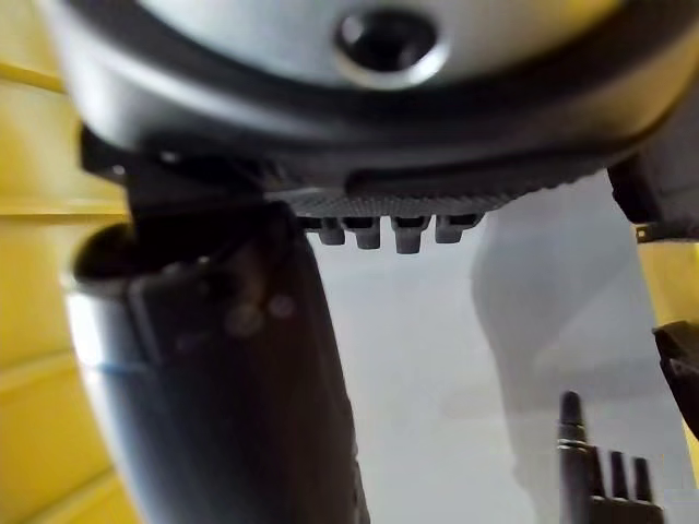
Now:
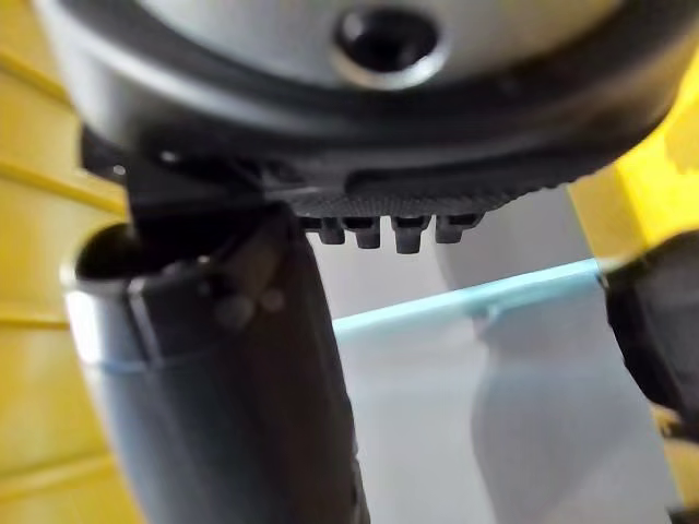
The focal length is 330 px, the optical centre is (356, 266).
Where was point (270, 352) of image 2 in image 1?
on the gripper
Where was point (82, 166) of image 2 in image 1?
on the gripper
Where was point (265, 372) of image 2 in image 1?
on the gripper
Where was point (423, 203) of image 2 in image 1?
on the gripper
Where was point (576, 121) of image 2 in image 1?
on the gripper
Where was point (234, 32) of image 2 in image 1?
moved
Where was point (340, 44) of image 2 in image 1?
moved
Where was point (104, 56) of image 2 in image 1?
on the gripper
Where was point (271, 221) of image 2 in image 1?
on the gripper
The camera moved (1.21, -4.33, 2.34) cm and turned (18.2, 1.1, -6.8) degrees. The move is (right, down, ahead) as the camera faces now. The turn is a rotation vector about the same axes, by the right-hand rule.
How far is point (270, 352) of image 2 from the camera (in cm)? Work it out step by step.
Match in image 1: it moves with the camera, so can't triangulate
Depth by eye: about 5.3 cm
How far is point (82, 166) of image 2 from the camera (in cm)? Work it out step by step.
Match in image 1: it moves with the camera, so can't triangulate
Depth by eye: about 5.7 cm
